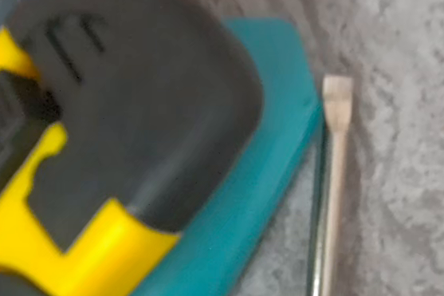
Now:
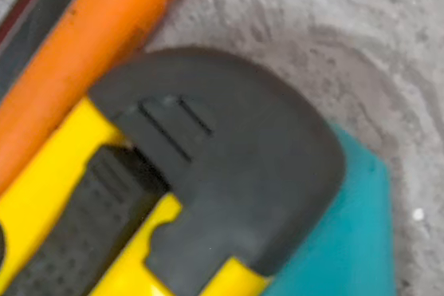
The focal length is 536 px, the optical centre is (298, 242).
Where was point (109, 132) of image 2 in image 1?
moved
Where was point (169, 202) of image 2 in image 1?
moved
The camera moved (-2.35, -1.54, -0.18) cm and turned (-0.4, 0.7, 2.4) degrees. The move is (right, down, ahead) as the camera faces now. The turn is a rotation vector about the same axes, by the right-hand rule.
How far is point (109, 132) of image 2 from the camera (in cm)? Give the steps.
In image 1: it moved, so can't triangulate
Depth by eye ≈ 7.8 cm
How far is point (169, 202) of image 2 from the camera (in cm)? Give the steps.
In image 1: it moved, so can't triangulate
Depth by eye ≈ 7.5 cm
